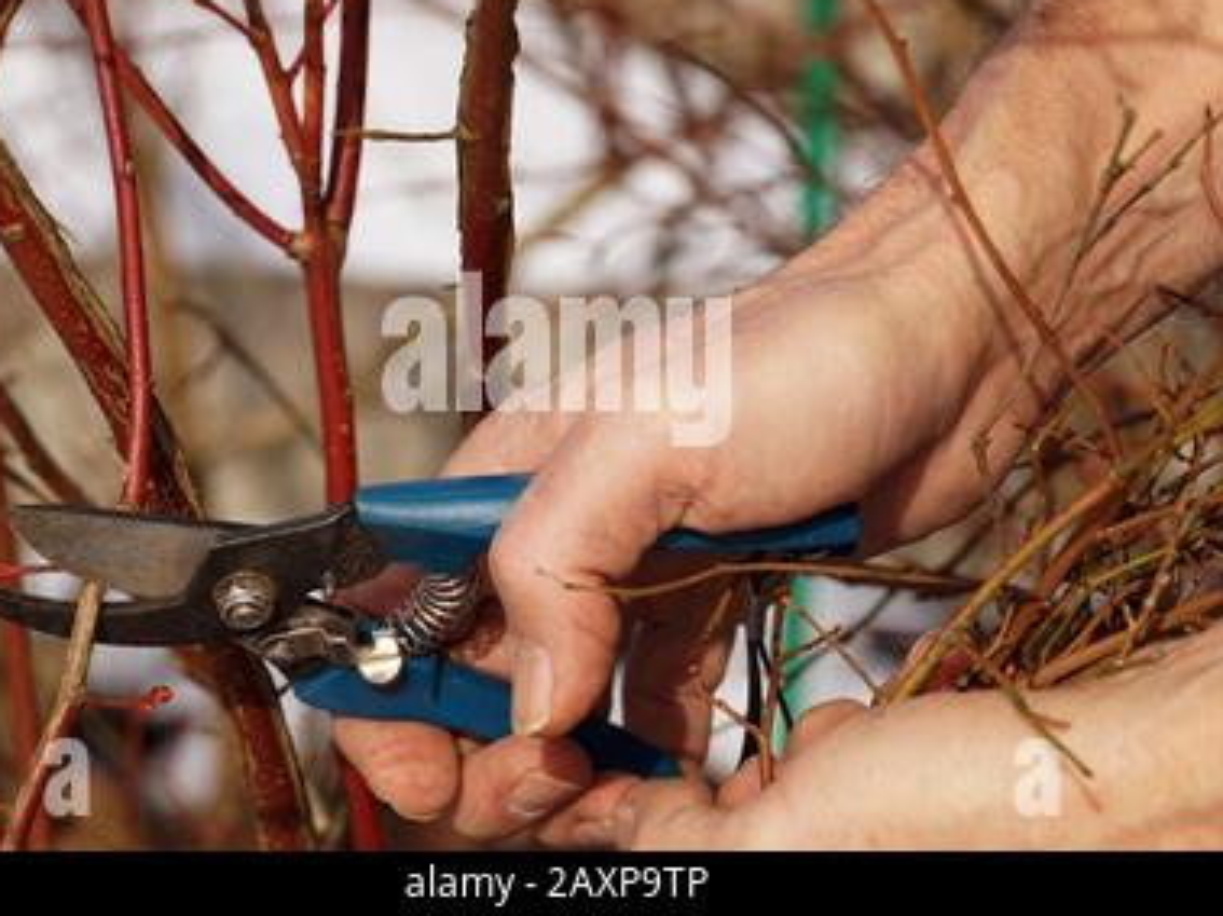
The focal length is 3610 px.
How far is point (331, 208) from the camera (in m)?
0.886
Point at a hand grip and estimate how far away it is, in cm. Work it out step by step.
Position in the image: (486, 500)
Edge pixels: (357, 513), (855, 538)
Span in the image = √((855 − 357)² + (538 − 513)²) = 499 px
True span ≈ 11.4 cm
Depth = focal length × true span ÷ span in the image = 3610 × 11.4 ÷ 499 = 82.5 cm
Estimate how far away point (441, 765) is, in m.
0.886
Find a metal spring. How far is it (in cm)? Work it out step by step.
Position in the image: (435, 613)
Edge pixels: (399, 642), (477, 577)
Span in the image = √((477 − 399)² + (642 − 577)²) = 102 px
True span ≈ 2.4 cm
Depth = focal length × true span ÷ span in the image = 3610 × 2.4 ÷ 102 = 84.9 cm
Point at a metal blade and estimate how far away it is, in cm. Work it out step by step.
Position in the image: (118, 545)
Edge pixels: (11, 525), (202, 561)
Span in the image = √((202 − 11)² + (561 − 525)²) = 194 px
True span ≈ 4.4 cm
Depth = focal length × true span ÷ span in the image = 3610 × 4.4 ÷ 194 = 81.9 cm
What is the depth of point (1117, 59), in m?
0.886
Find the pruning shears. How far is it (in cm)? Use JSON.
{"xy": [308, 593], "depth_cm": 84.6}
